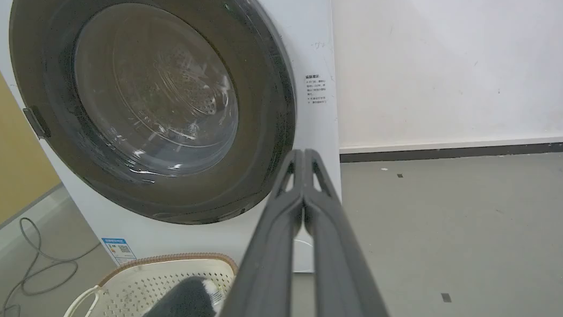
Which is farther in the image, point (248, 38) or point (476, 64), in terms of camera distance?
point (476, 64)

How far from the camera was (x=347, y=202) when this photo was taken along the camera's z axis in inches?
34.35

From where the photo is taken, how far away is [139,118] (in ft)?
1.76

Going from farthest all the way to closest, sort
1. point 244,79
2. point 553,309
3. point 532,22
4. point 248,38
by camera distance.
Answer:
point 532,22, point 553,309, point 244,79, point 248,38

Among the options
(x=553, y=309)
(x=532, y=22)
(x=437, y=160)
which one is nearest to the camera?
(x=553, y=309)

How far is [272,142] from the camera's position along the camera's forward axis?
1.371ft

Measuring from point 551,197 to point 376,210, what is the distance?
0.52 meters

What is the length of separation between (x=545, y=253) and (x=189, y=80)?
0.89 m

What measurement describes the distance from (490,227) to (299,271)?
1.749 feet

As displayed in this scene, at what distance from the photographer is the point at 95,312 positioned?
1.761 feet

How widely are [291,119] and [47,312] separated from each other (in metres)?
0.84

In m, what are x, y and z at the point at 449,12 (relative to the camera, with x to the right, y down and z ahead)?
(0.508, -0.442, 0.732)

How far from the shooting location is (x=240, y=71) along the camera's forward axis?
0.38 m

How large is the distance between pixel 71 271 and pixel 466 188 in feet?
4.14

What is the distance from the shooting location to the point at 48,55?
43.3 cm

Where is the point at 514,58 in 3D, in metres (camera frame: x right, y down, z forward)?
(0.746, -0.319, 0.761)

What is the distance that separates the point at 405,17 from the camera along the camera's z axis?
0.76m

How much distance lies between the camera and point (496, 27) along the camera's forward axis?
72.7 cm

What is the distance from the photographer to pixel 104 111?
0.52m

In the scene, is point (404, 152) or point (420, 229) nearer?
point (420, 229)

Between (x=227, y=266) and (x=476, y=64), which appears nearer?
(x=227, y=266)

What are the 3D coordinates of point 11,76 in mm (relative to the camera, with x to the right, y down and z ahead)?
(-500, -151, 484)

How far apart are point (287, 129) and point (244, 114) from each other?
73 millimetres
